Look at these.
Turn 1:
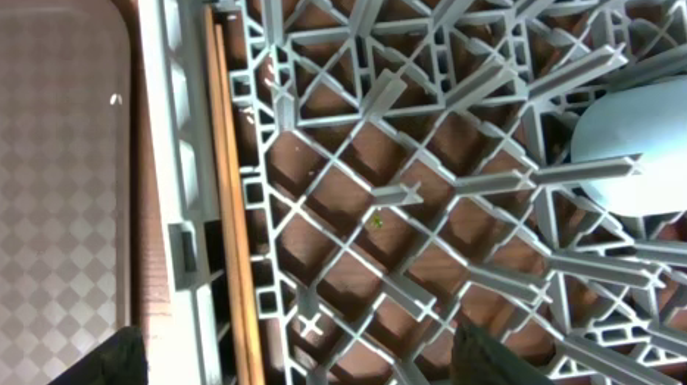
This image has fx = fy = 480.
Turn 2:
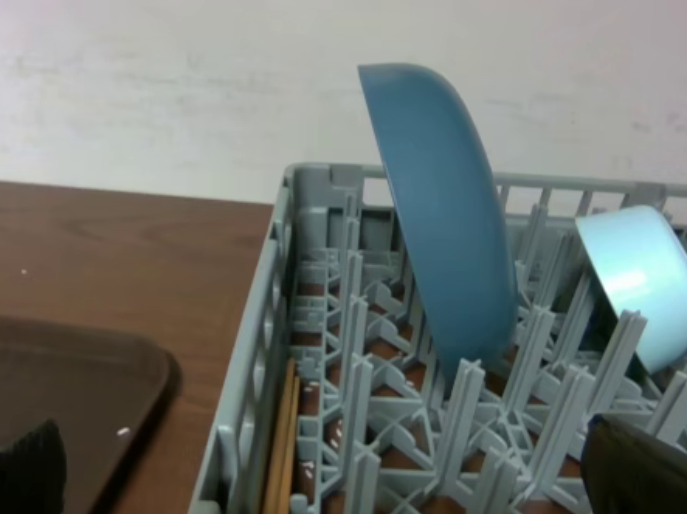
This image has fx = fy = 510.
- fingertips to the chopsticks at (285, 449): 19 centimetres
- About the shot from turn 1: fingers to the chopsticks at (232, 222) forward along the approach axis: 18 centimetres
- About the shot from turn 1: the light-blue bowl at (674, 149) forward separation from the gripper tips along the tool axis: 14 centimetres
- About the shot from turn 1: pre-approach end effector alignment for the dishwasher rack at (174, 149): 6 centimetres left, then 0 centimetres up
